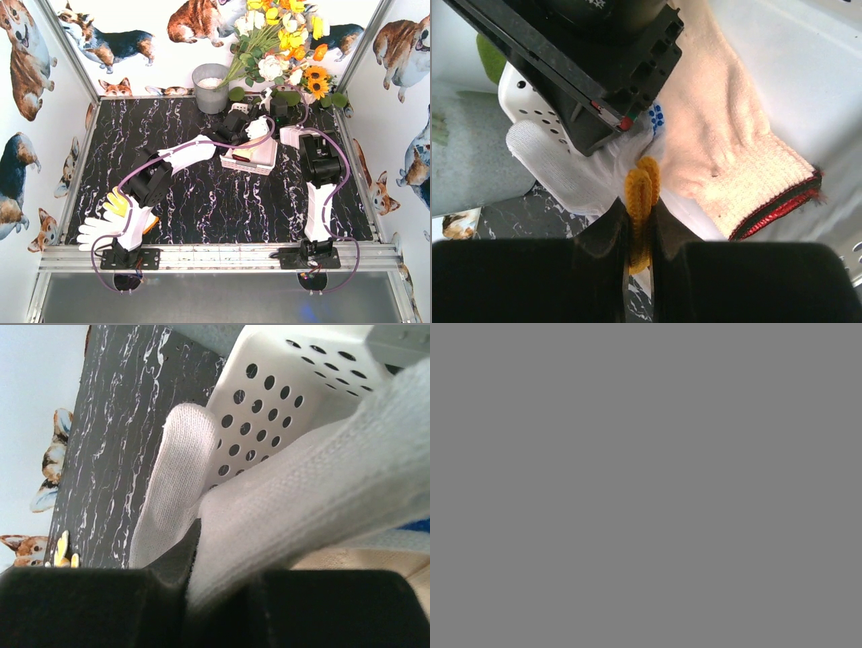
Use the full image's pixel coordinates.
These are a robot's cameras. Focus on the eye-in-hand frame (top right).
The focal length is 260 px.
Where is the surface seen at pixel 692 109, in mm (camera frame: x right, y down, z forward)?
(38, -41, 197)

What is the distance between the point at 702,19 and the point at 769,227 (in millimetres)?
165

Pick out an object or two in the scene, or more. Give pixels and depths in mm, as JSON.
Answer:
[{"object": "pale glove", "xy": [721, 128], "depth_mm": 187}]

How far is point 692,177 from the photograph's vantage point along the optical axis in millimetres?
200

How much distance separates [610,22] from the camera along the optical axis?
9.3 cm

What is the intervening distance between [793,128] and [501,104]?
0.799ft

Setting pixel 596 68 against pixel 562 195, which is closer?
pixel 596 68

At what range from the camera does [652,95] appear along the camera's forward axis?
11.7 cm

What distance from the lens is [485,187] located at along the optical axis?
29.2cm

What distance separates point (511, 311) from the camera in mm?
29

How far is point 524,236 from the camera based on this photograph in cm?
37.6

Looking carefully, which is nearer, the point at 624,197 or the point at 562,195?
the point at 624,197

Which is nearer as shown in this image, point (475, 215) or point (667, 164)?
point (667, 164)

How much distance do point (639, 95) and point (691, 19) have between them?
0.408 ft

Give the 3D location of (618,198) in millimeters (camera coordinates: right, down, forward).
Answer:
(-11, 17, 129)

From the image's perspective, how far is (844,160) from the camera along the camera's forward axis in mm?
173

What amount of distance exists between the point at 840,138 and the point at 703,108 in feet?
0.302

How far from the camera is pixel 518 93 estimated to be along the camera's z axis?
0.244 metres
